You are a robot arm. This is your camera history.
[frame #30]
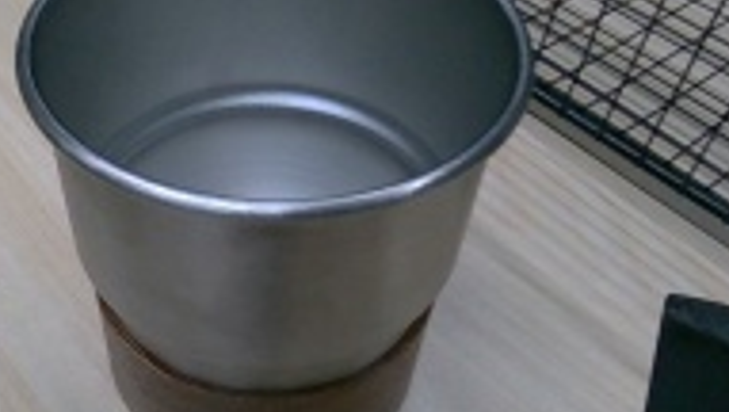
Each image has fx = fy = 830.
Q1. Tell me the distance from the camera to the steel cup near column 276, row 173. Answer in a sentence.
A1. From the lens, the steel cup near column 276, row 173 is about 175 millimeters away.

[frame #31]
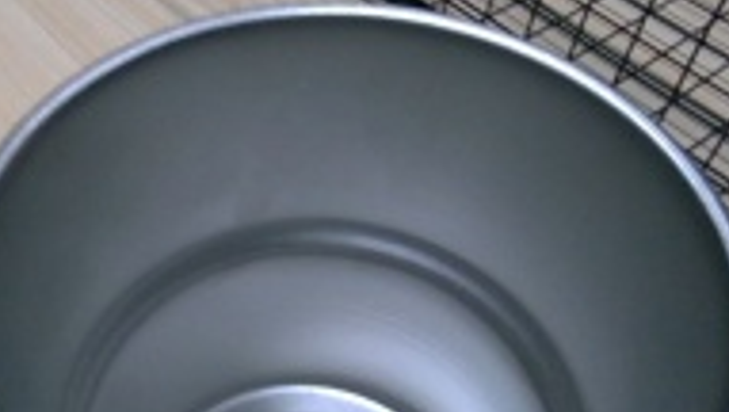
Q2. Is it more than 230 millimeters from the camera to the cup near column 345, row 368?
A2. No

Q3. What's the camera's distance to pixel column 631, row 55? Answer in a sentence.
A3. In camera coordinates, pixel column 631, row 55 has a depth of 248 millimeters.

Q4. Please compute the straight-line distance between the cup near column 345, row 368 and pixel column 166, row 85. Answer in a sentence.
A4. Going straight from the cup near column 345, row 368 to pixel column 166, row 85 covers 56 millimeters.

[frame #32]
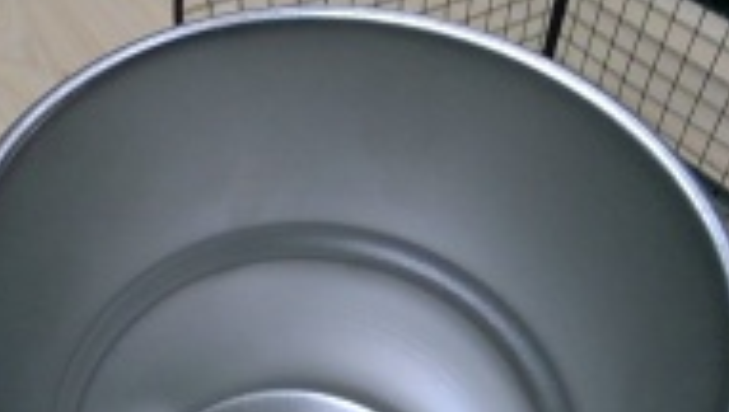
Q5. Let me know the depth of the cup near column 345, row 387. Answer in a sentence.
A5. The estimated depth of the cup near column 345, row 387 from the camera is 123 millimeters.

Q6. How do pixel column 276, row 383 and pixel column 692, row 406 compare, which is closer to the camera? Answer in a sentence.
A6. Of pixel column 276, row 383 and pixel column 692, row 406, the shallower in depth is pixel column 692, row 406.

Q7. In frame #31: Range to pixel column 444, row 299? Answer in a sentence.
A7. Measured from the camera, pixel column 444, row 299 is 117 millimeters away.

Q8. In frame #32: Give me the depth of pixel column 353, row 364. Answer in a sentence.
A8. Pixel column 353, row 364 sits 121 millimeters from the camera.

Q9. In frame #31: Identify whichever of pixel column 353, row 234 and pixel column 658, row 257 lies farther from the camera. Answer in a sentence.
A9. Of pixel column 353, row 234 and pixel column 658, row 257, the camera is farther from pixel column 353, row 234.

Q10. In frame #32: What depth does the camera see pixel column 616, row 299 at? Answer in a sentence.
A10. The estimated depth of pixel column 616, row 299 from the camera is 91 millimeters.

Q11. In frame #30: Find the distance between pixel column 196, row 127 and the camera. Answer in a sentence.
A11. The depth of pixel column 196, row 127 is 175 millimeters.

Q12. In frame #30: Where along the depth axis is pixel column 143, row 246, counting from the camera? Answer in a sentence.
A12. From the lens, pixel column 143, row 246 is about 116 millimeters away.

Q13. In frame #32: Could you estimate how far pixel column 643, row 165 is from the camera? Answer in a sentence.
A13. The estimated depth of pixel column 643, row 165 from the camera is 84 millimeters.

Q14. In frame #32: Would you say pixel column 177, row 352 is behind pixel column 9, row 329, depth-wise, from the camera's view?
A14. Yes

